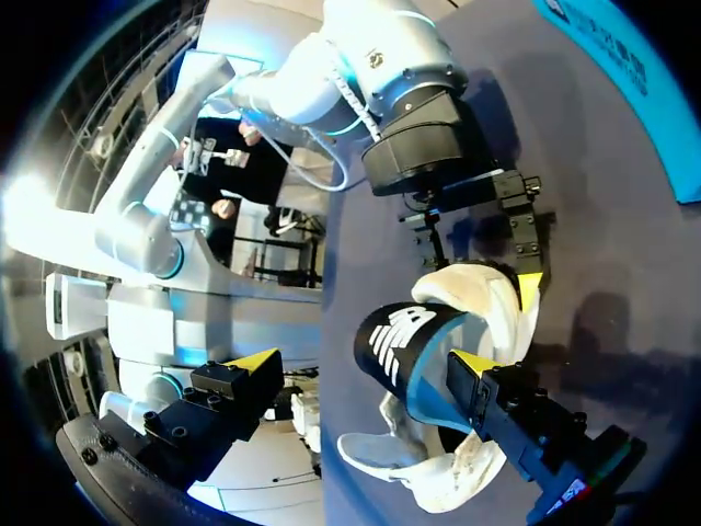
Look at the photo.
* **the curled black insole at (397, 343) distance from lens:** 11.7 cm
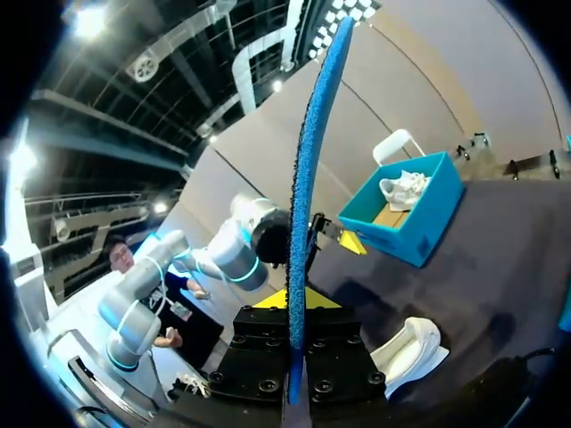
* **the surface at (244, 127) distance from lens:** 158.9 cm
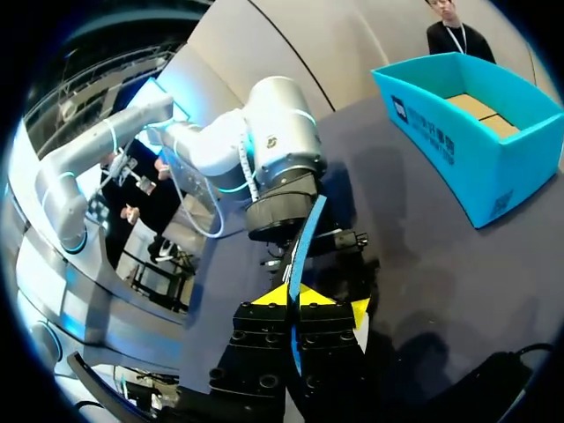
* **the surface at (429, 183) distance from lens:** 24.3 cm
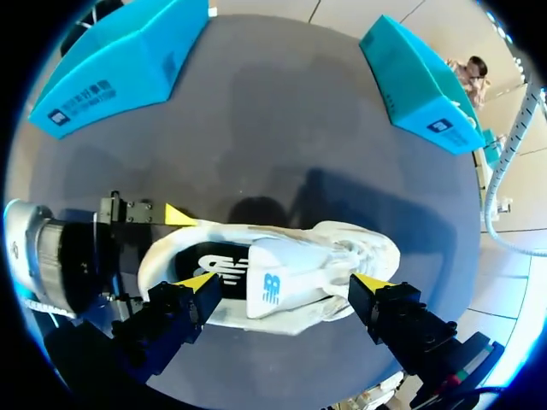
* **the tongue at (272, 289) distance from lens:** 11.9 cm
